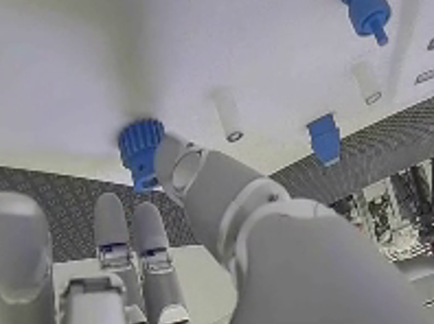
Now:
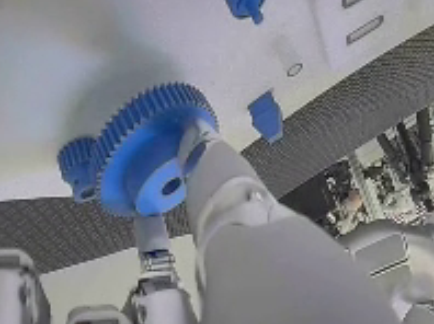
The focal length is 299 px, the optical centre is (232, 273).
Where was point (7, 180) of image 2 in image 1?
[53, 151]
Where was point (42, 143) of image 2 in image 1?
[104, 118]
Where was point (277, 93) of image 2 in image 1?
[338, 117]
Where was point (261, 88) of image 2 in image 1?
[324, 110]
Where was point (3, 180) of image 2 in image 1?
[48, 150]
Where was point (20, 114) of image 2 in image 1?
[96, 73]
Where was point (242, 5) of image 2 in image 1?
[367, 24]
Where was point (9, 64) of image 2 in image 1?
[109, 4]
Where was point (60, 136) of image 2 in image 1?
[127, 114]
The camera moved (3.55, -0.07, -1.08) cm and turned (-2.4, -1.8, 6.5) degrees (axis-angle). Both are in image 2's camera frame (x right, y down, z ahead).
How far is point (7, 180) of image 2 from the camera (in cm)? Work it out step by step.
Same point in image 1: (53, 151)
Lens distortion: too large to triangulate
Estimated depth ≈ 12.4 cm
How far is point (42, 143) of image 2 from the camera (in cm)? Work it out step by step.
Same point in image 1: (104, 118)
Lens distortion: too large to triangulate
Estimated depth ≈ 11.7 cm
